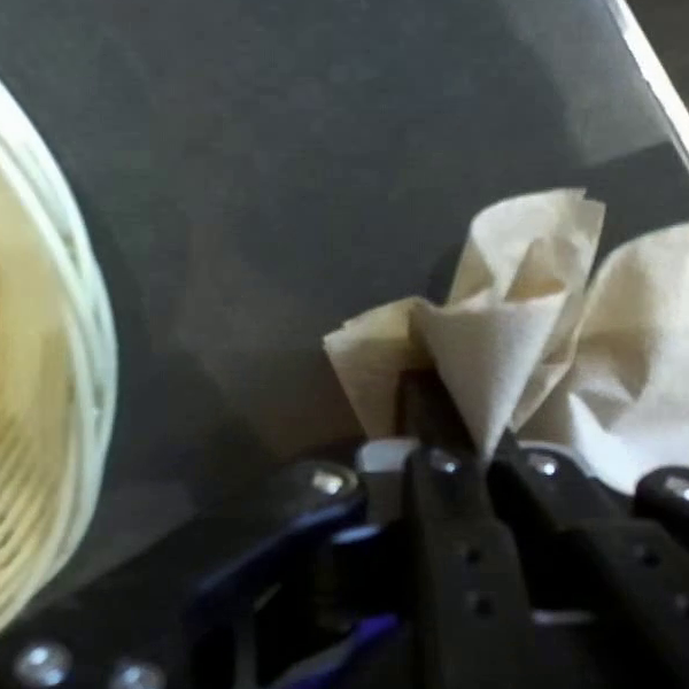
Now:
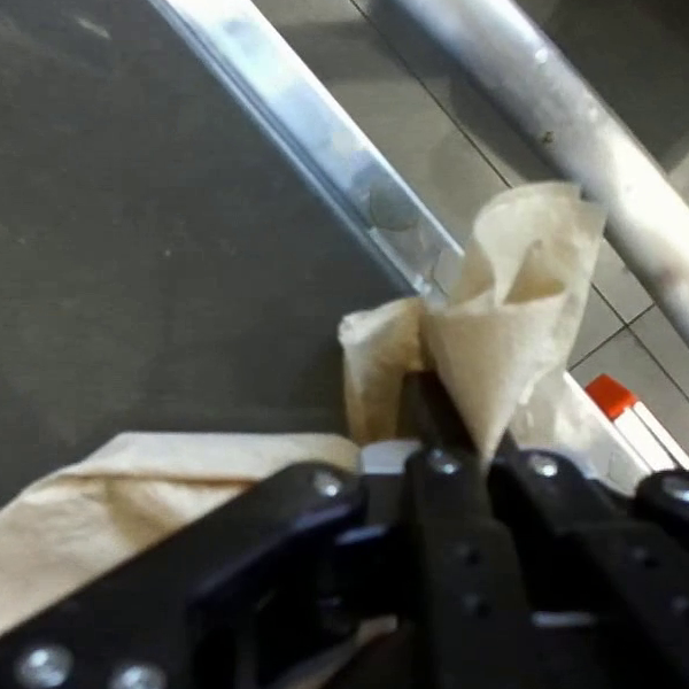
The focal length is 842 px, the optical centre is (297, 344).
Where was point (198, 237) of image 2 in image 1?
hidden
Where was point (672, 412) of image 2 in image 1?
hidden
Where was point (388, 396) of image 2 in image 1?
moved
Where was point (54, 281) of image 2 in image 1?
[416, 238]
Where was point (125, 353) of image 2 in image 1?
hidden
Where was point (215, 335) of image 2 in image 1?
hidden
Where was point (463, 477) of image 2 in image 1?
on the gripper
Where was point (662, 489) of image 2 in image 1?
on the gripper
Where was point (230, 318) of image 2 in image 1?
hidden
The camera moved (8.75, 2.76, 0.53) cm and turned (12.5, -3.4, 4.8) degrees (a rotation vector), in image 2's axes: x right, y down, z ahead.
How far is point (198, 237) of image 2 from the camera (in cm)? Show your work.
Same point in image 1: hidden, so can't triangulate
Estimated depth ≈ 17.3 cm
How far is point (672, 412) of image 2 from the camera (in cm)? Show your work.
Same point in image 1: hidden, so can't triangulate
Estimated depth ≈ 104.3 cm
